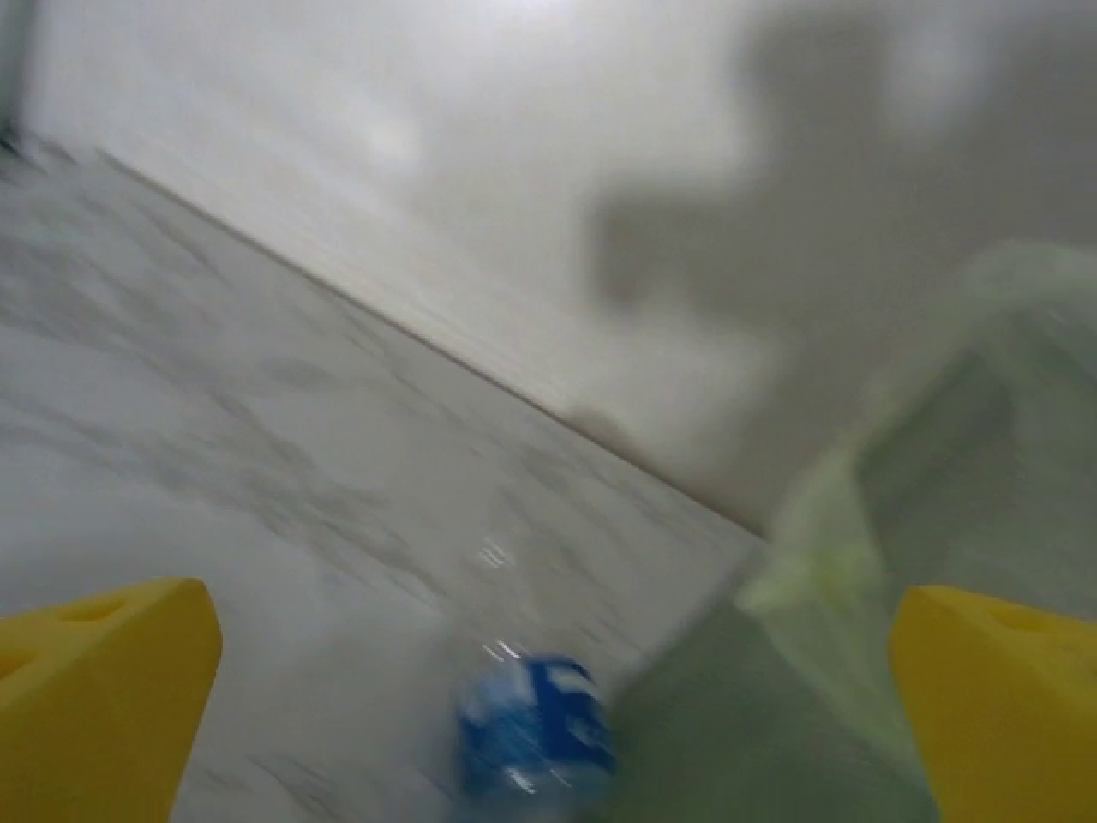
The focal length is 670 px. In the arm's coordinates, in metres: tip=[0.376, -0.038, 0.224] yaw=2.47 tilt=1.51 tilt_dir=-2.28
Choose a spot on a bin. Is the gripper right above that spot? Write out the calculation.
Bin: at (926, 534)
Going straight down, the gripper lands: below the image
Gap right in the image ≈ 0.125 m
Gap up in the image ≈ 0.081 m
Image right, in the arm's axes = (cos(yaw), sin(yaw)) = (cos(2.47), sin(2.47)) = (-0.783, 0.622)
Image up, in the arm's axes = (-sin(yaw), cos(yaw)) = (-0.622, -0.783)
Move = gap right * image right + gap up * image up = 0.125 * (-0.783, 0.622) + 0.081 * (-0.622, -0.783) = (-0.148, 0.014) m
New position = tip + move = (0.376, -0.038) + (-0.148, 0.014) = (0.228, -0.024) m
Length of the move = sqrt((-0.148)^2 + 0.014^2) = 0.149 m
Lined up (within 0.02 m)? 0.149 >= 0.02, so no
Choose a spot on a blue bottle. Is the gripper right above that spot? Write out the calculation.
Blue bottle: at (533, 729)
Going straight down, the gripper lands: below the image
Gap right in the image ≈ 0.087 m
Gap up in the image ≈ 0.087 m
Image right, in the arm's axes = (cos(yaw), sin(yaw)) = (cos(2.47), sin(2.47)) = (-0.783, 0.622)
Image up, in the arm's axes = (-sin(yaw), cos(yaw)) = (-0.622, -0.783)
Move = gap right * image right + gap up * image up = 0.087 * (-0.783, 0.622) + 0.087 * (-0.622, -0.783) = (-0.122, -0.014) m
New position = tip + move = (0.376, -0.038) + (-0.122, -0.014) = (0.254, -0.052) m
Length of the move = sqrt((-0.122)^2 + (-0.014)^2) = 0.123 m
Lined up (within 0.02 m)? 0.123 >= 0.02, so no
